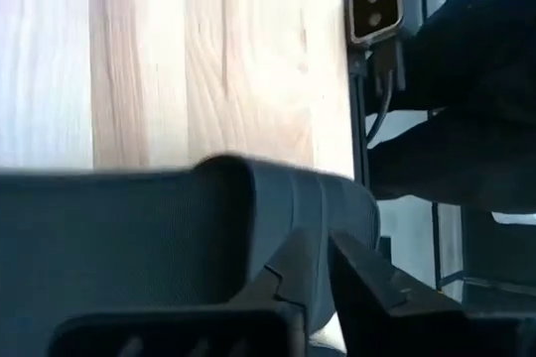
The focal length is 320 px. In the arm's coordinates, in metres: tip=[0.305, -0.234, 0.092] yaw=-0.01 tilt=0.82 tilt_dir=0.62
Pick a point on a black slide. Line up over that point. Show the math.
Black slide: at (93, 243)
Going straight down, the gripper lands at: (201, 229)
Gap right in the picture: about -0.051 m
Gap up in the picture: about -0.005 m
Picture right, in the arm's axes = (cos(yaw), sin(yaw)) = (cos(-0.01), sin(-0.01)) = (1.000, -0.010)
Picture up, in the arm's axes = (-sin(yaw), cos(yaw)) = (0.010, 1.000)
Move = gap right * picture right + gap up * picture up = -0.051 * (1.000, -0.010) + (-0.005) * (0.010, 1.000) = (-0.051, -0.004) m
Goal = tip + move = (0.305, -0.234) + (-0.051, -0.004) = (0.254, -0.238) m
Length of the move = sqrt((-0.051)^2 + (-0.004)^2) = 0.051 m
Already lined up (within 0.02 m)? 0.051 >= 0.02, so no
